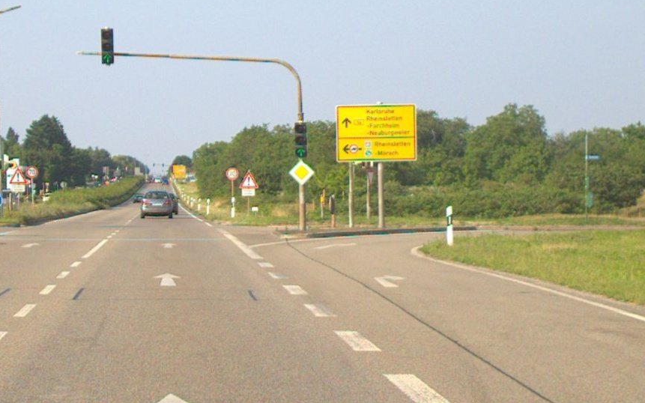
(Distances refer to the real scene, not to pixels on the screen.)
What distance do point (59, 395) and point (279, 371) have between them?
291cm

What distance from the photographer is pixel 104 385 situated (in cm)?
1900

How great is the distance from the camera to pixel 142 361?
69.9 feet

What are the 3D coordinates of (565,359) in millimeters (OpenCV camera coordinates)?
(2076, 1345, 22057)

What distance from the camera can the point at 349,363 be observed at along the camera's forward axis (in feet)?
70.0

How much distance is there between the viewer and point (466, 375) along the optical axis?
20067 millimetres

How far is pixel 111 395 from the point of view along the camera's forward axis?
1784 centimetres

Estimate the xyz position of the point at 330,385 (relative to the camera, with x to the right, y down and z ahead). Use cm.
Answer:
(6, 136, 1918)

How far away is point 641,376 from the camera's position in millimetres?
20076

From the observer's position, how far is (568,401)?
17.7 meters

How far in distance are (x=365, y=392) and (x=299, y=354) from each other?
13.3ft

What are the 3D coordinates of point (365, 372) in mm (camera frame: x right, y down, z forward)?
(340, 1341, 20316)

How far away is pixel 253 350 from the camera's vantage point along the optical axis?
2285 centimetres

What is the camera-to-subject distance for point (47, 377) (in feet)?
64.0
